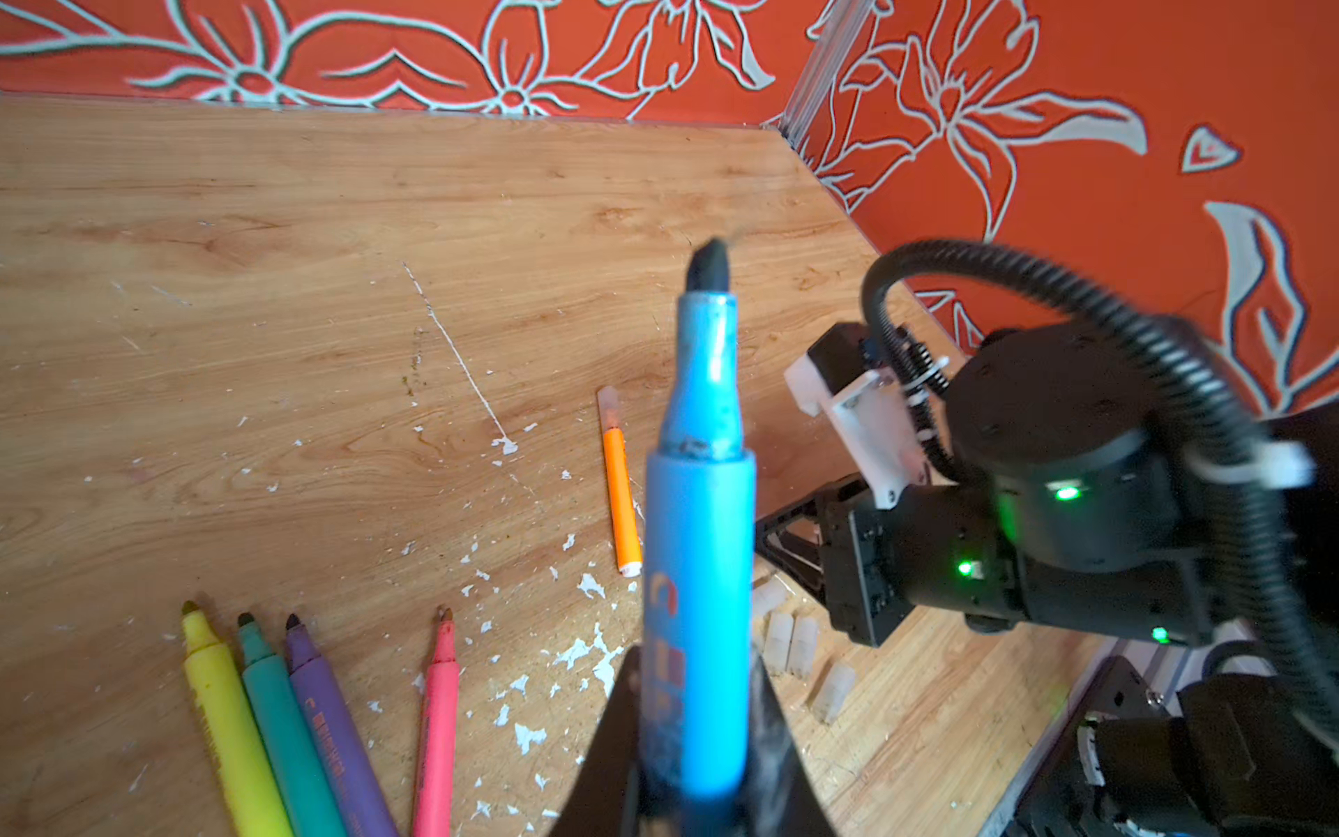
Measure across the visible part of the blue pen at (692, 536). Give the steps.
Real span ≈ 1.4 cm
Endpoints: (645, 535), (754, 538)
Span in pixels = √((754 - 645)² + (538 - 535)²) = 109 px
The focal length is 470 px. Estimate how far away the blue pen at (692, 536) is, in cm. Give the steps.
Depth = focal length × real span / span in pixels = 470 × 1.4 / 109 = 6.0 cm
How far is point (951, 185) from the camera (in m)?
0.629
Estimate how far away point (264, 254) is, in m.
0.341
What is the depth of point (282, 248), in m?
0.347
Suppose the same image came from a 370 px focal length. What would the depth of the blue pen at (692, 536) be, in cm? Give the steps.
Depth = focal length × real span / span in pixels = 370 × 1.4 / 109 = 4.8 cm
